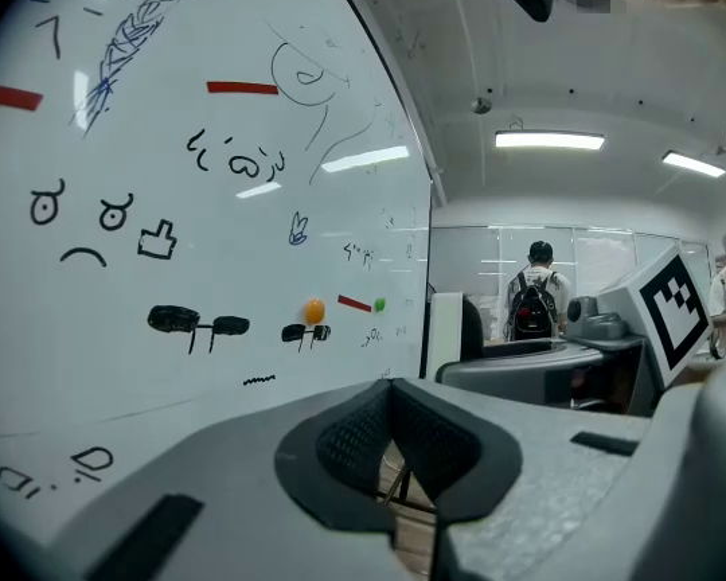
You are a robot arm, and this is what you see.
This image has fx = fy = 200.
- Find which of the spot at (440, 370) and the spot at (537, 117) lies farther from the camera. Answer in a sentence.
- Measured from the camera, the farther of the spot at (440, 370) and the spot at (537, 117) is the spot at (537, 117).
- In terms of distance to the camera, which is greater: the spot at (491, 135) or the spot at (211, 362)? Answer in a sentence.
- Looking at the spot at (491, 135) and the spot at (211, 362), the one further back is the spot at (491, 135).
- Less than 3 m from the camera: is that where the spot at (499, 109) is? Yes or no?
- Yes.
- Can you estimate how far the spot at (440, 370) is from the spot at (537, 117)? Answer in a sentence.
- The distance separating the spot at (537, 117) and the spot at (440, 370) is roughly 3.06 m.
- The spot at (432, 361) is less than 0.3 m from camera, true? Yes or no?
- Yes.
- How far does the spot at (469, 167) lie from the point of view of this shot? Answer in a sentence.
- The spot at (469, 167) lies at roughly 2.53 m from the camera.
